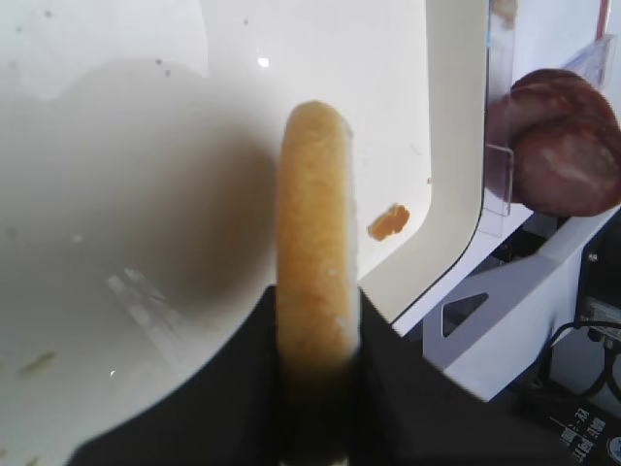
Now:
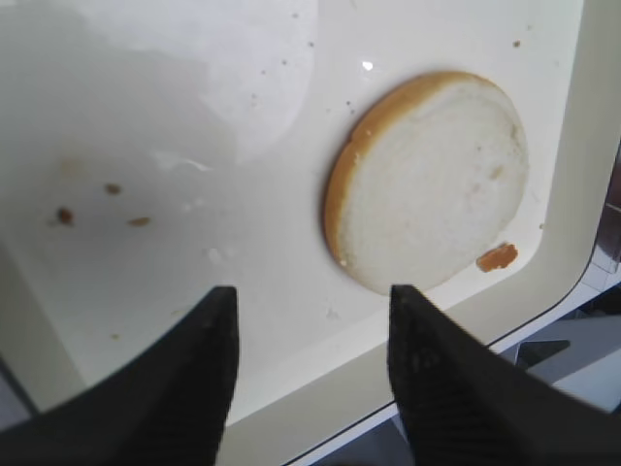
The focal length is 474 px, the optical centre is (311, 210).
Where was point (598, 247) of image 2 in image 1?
[487, 191]
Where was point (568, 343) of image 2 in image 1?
[486, 295]
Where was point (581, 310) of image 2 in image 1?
[492, 260]
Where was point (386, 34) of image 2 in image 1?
out of view
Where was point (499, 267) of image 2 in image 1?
[393, 232]
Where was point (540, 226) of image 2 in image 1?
[428, 181]
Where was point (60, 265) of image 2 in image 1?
out of view
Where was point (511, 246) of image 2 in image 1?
[401, 207]
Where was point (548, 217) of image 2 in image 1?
[434, 171]
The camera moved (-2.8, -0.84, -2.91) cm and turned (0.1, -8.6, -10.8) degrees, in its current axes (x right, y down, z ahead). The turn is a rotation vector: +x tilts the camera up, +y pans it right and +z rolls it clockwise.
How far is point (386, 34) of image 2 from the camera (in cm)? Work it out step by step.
Same point in image 1: out of view, so can't triangulate
Depth by eye ≈ 15.9 cm
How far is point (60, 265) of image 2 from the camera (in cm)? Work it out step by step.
Same point in image 1: out of view, so can't triangulate
Depth by eye ≈ 14.2 cm
